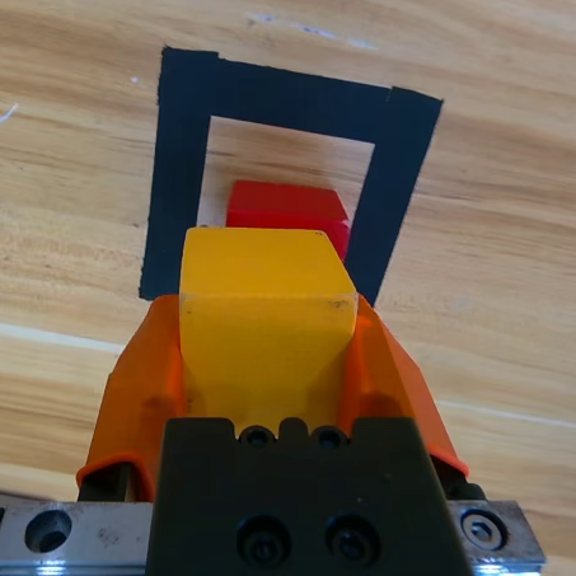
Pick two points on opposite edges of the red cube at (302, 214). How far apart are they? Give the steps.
Real size ≈ 4.4 cm
Edge pixels: (231, 193), (349, 229)
Size in pixels = √((349 - 231)² + (229 - 193)²) = 123 px
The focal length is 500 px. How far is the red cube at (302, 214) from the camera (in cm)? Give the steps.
Depth = focal length · real size / size in pixels = 500 · 4.4 / 123 = 17.9 cm
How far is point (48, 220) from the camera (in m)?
0.21
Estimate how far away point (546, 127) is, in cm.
18.0
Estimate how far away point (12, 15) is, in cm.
17.4
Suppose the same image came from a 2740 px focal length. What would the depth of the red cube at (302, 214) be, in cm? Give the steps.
Depth = focal length · real size / size in pixels = 2740 · 4.4 / 123 = 98.0 cm
